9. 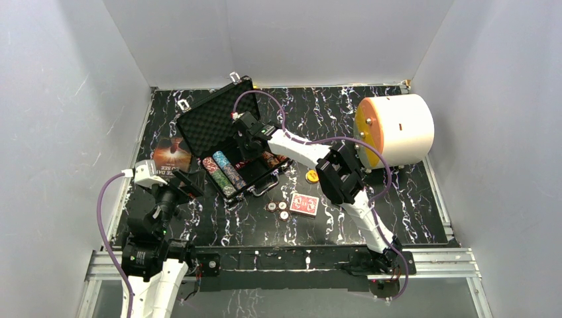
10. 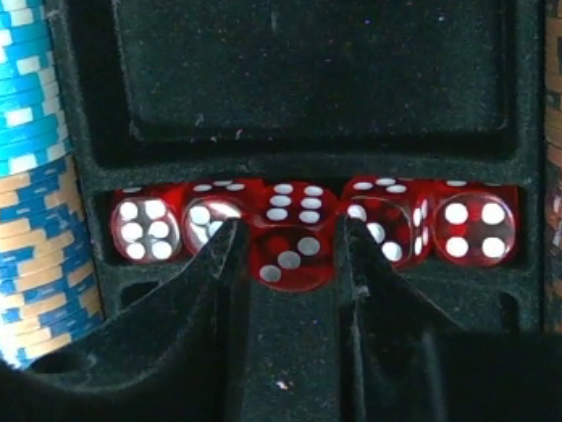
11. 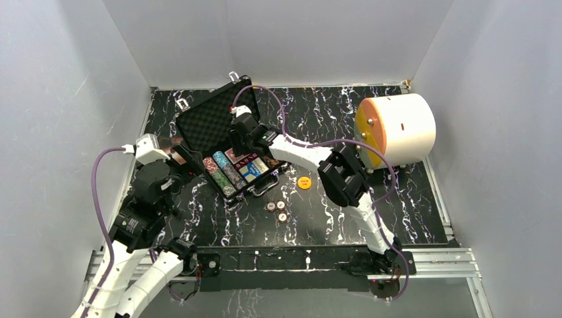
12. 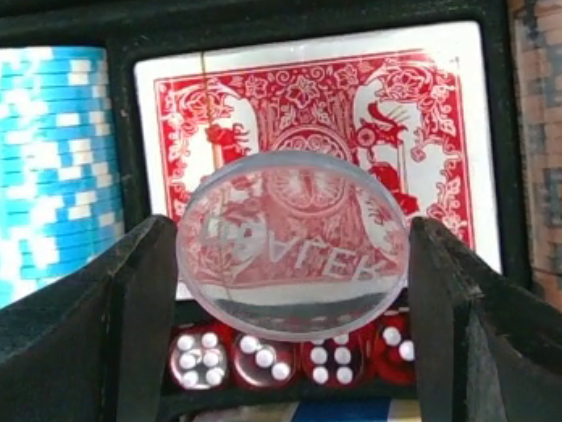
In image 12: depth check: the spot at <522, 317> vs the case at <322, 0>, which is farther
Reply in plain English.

Of the spot at <522, 317> and the case at <322, 0>, the one with the larger depth is the case at <322, 0>.

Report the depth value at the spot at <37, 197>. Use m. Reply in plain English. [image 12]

The spot at <37, 197> appears at a camera distance of 0.177 m.

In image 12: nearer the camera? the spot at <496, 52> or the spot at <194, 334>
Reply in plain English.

Out of the spot at <496, 52> and the spot at <194, 334>, closest to the camera is the spot at <496, 52>.

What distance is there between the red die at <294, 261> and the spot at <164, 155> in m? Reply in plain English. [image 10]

From the red die at <294, 261> to the spot at <164, 155> it is 0.042 m.

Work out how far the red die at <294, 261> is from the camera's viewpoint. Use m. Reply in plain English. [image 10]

From where the picture was taken, the red die at <294, 261> is about 0.153 m away.

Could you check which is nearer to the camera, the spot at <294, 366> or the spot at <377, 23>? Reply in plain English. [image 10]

Of the spot at <294, 366> and the spot at <377, 23>, the lower depth value goes to the spot at <377, 23>.

